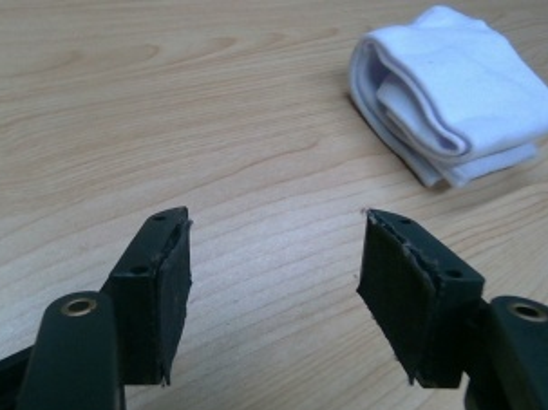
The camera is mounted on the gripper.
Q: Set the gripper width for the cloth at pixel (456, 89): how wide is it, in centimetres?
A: 9.5
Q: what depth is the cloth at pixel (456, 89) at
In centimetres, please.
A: 18.8
